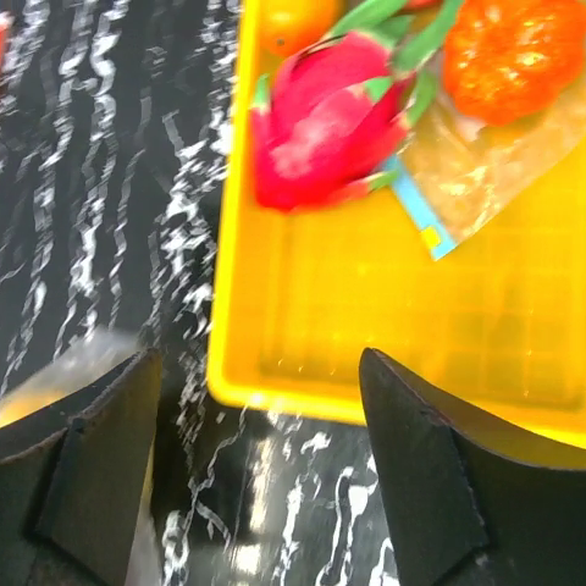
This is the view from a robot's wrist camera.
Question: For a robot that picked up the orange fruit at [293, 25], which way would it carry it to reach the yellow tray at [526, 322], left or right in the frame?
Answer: right

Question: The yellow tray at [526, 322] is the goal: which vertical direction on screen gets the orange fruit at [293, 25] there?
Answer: down

